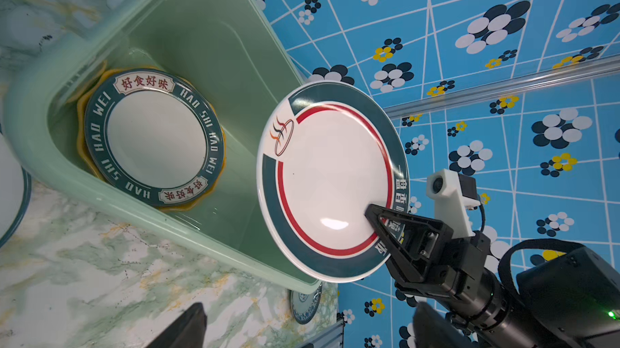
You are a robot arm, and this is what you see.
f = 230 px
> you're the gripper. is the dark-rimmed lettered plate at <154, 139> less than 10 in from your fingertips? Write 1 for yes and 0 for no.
0
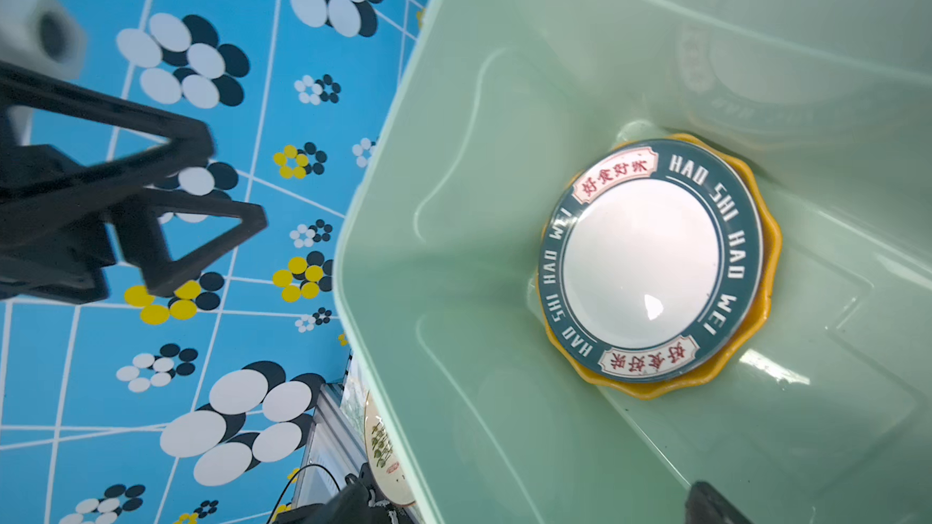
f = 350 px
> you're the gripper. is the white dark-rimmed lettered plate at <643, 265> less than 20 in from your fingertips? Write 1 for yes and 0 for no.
1
